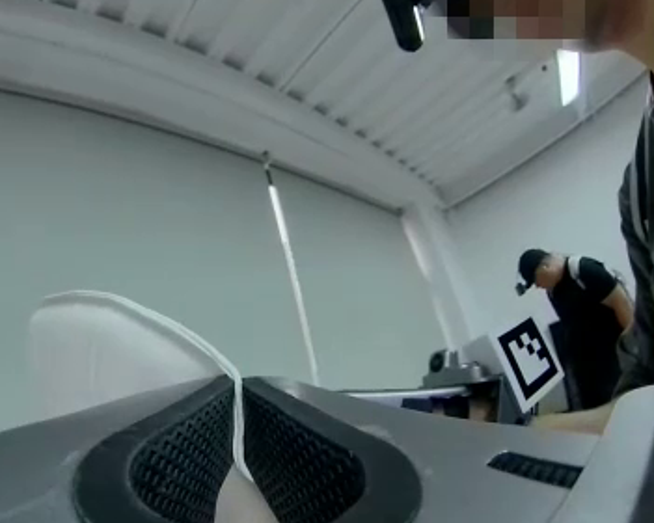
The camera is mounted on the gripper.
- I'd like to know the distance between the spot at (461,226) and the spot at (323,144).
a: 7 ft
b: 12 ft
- a
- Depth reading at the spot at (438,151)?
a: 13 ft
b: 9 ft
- b
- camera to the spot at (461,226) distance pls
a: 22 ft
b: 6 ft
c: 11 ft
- c
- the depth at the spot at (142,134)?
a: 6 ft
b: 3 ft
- b
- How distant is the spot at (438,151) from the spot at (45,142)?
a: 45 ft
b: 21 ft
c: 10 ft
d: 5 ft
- c
